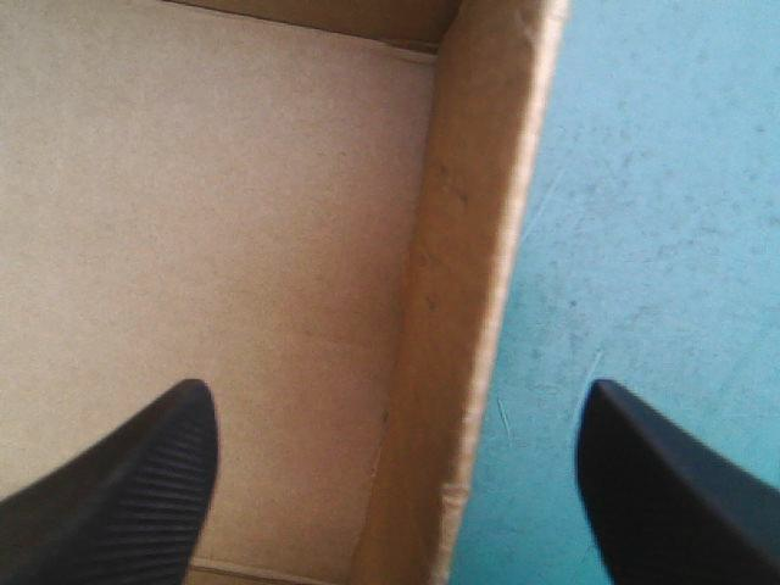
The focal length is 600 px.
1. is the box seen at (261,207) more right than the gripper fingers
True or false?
false
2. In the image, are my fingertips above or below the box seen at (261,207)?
below
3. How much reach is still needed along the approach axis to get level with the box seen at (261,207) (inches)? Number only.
3.1
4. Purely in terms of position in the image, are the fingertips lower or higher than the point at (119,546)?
higher
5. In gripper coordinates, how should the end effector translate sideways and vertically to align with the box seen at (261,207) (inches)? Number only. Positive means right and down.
[-1.6, -0.9]
